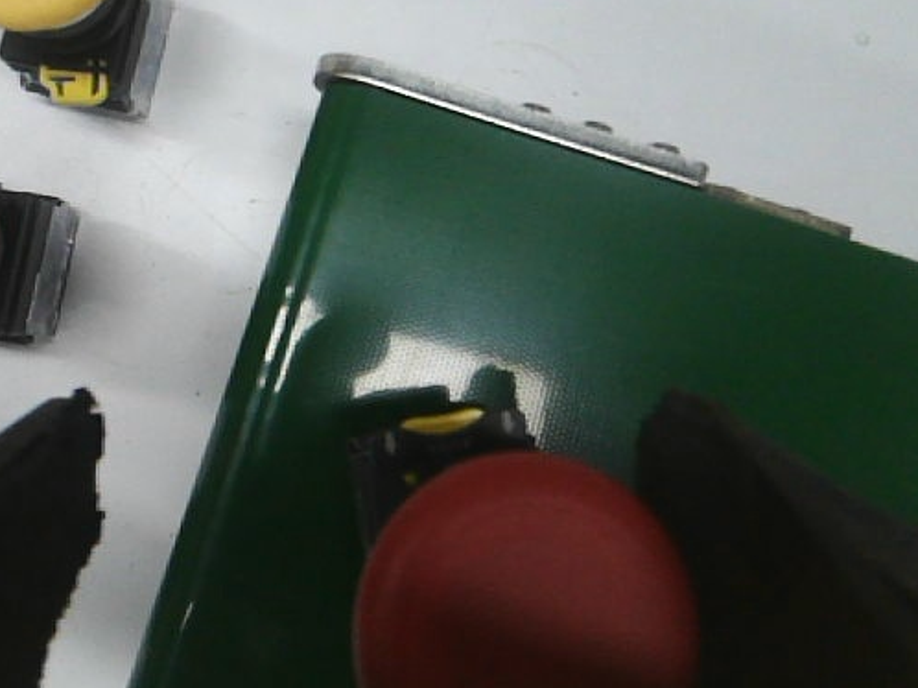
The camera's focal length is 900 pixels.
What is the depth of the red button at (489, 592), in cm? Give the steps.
Physical span ~ 3.4 cm
Opposite edges: (358, 592), (690, 592)
Apparent span = 690 - 358 = 332 px
Depth = focal length * physical span / apparent span = 900 * 3.4 / 332 = 9.2 cm
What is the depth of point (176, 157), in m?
0.25
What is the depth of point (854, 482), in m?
0.18
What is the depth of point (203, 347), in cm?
24.2
